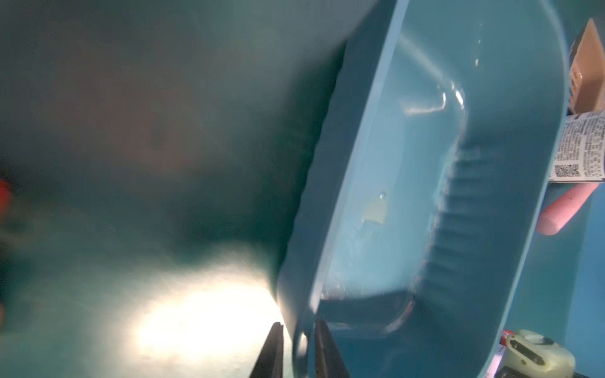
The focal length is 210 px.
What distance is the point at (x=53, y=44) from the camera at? 9.4 cm
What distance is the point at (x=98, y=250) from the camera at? 10.8 cm
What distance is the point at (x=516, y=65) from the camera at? 14.8 cm
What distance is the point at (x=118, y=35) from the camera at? 10.1 cm
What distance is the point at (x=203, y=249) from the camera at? 12.8 cm
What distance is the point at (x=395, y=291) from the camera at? 18.7 cm
